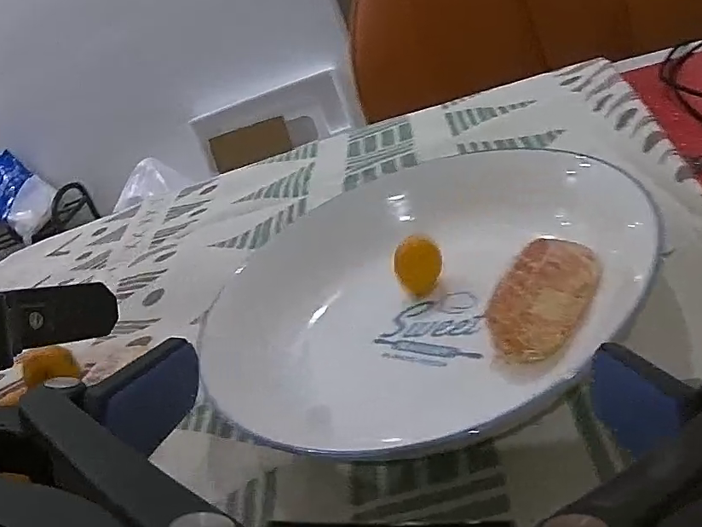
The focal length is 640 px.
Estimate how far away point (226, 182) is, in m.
0.582
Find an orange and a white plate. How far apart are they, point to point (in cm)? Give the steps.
Orange: at (417, 263), depth ≈ 30.5 cm
White plate: at (318, 352), depth ≈ 29.4 cm
Difference across the image ≈ 6.3 cm
Depth difference = 30.5 - 29.4 = 1.1 cm
Distance = √(difference across the image² + depth difference²) = √(6.3² + 1.1²) = 6.4 cm
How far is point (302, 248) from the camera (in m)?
0.342
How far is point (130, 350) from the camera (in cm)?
34.6
